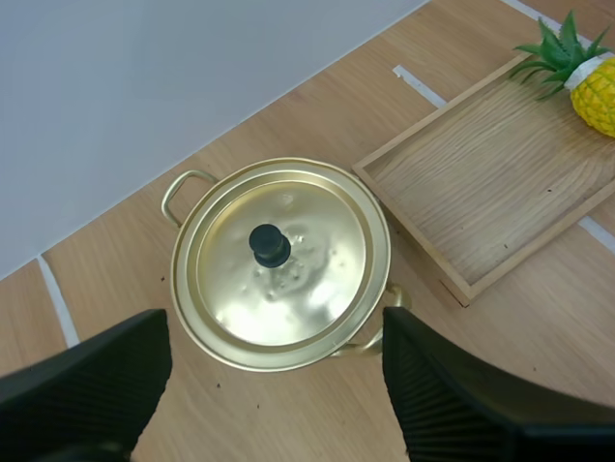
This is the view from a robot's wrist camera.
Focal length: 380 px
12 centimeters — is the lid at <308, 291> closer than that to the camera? No
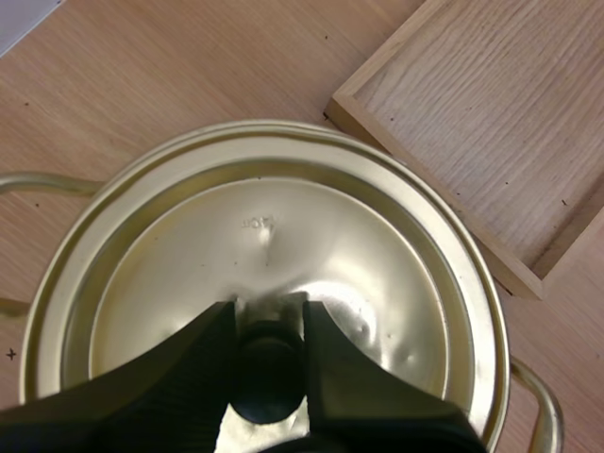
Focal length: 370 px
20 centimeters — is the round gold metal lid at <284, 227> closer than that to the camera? Yes
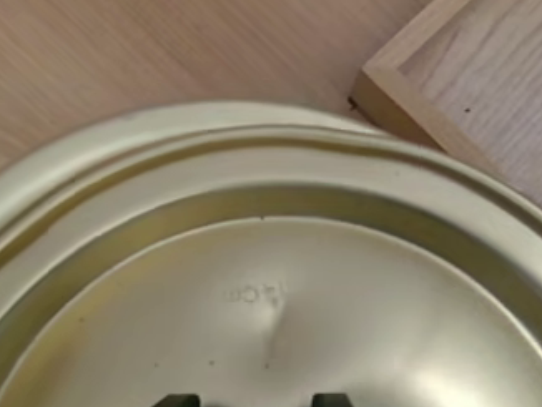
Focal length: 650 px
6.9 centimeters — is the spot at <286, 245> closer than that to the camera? No
